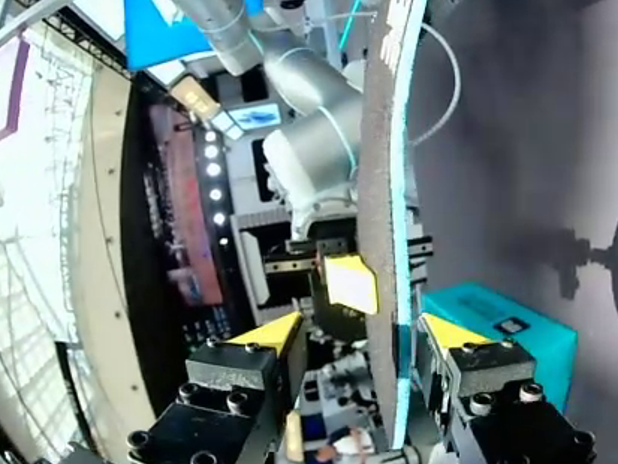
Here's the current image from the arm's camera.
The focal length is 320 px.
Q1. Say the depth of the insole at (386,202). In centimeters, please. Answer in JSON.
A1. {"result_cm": 11.5}

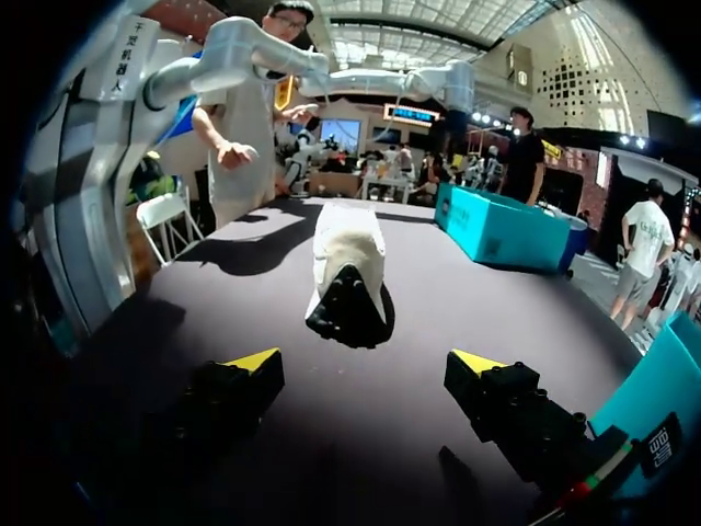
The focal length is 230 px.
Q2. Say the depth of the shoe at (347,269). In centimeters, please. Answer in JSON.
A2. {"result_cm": 21.4}

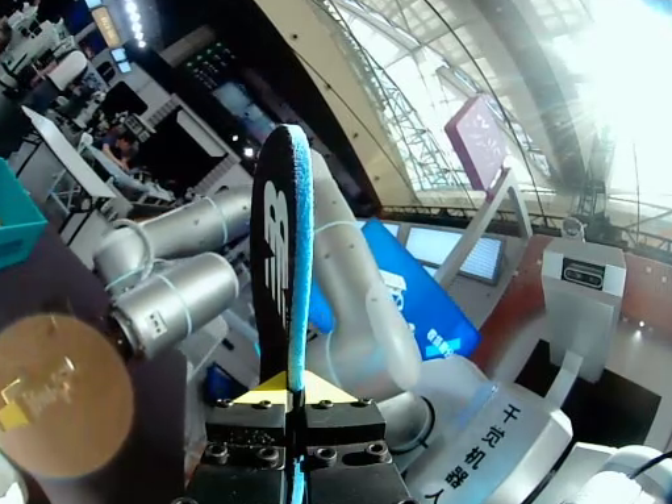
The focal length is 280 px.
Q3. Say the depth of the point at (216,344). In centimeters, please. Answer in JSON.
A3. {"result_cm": 167.5}

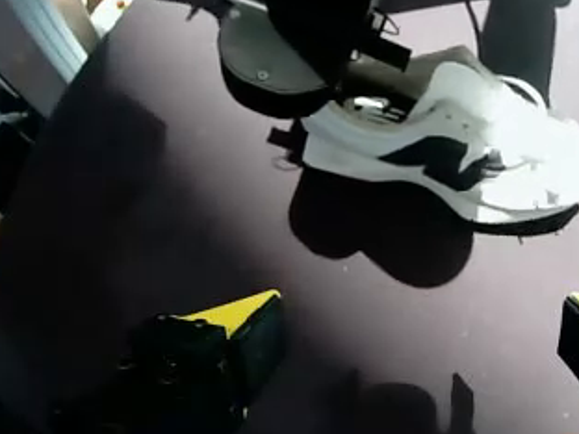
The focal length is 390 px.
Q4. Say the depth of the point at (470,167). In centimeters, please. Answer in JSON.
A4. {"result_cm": 27.8}

